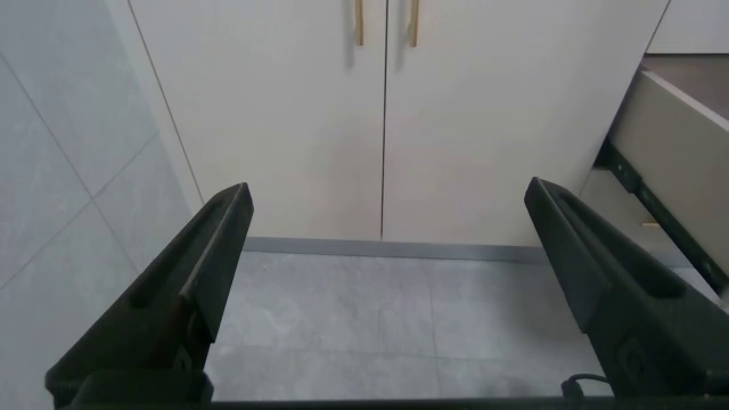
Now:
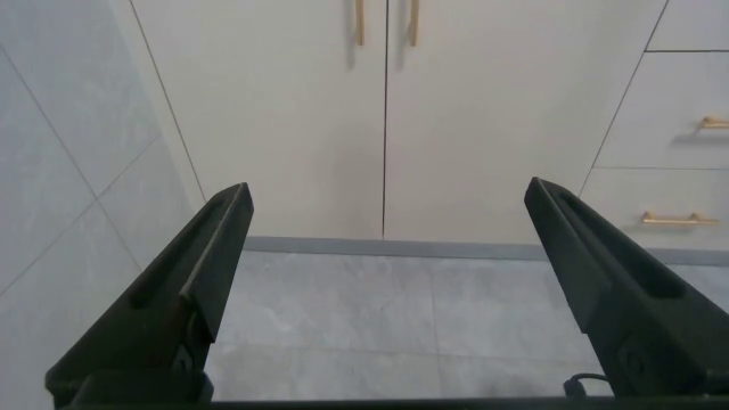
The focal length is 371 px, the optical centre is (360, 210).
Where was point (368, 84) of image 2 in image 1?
[367, 85]
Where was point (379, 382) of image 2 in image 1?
[377, 384]
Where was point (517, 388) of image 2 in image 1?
[516, 391]
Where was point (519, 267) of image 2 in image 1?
[518, 268]
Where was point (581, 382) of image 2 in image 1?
[579, 382]
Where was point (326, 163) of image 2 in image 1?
[324, 164]
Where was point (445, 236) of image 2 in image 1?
[444, 237]
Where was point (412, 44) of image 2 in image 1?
[413, 45]
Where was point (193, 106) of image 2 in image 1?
[190, 106]
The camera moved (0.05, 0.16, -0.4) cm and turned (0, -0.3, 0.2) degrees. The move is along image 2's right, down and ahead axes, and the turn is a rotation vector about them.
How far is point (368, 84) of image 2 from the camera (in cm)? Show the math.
Same point in image 1: (367, 85)
Lens distortion: small
With the camera's turn undone = (367, 85) rotated by (0, 0.3, -0.2) degrees = (369, 85)
Disparity in x = 369 - 368 = 1 px, too small to triangulate
Depth ≈ 65.1 cm
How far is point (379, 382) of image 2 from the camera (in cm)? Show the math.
Same point in image 1: (377, 384)
Lens distortion: small
With the camera's turn undone = (377, 384) rotated by (0, 0.3, -0.2) degrees = (380, 384)
Disparity in y = 384 - 382 = 2 px, too small to triangulate
Depth ≈ 76.9 cm
